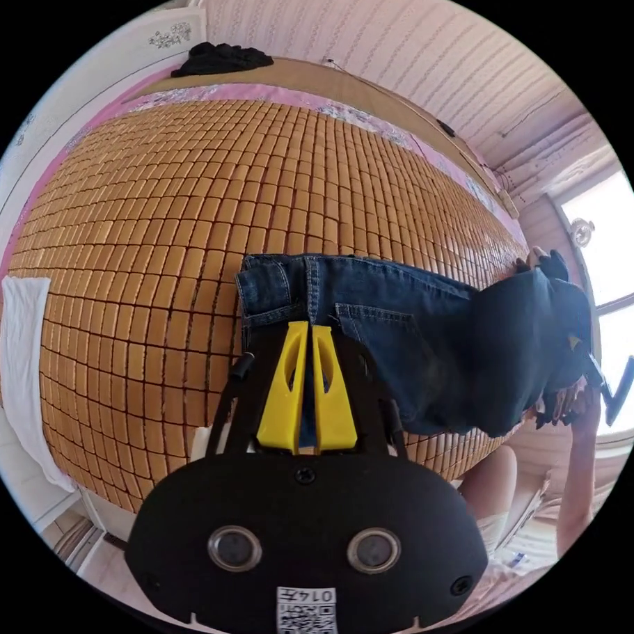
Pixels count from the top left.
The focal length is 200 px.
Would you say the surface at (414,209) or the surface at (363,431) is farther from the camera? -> surface at (414,209)
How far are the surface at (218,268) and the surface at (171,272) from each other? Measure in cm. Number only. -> 5.8
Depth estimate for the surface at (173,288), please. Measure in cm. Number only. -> 18.7
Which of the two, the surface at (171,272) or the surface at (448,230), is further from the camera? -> surface at (448,230)
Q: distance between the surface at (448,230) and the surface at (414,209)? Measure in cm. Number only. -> 11.6
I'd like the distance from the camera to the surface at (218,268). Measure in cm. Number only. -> 20.9
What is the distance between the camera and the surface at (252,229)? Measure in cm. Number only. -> 23.2
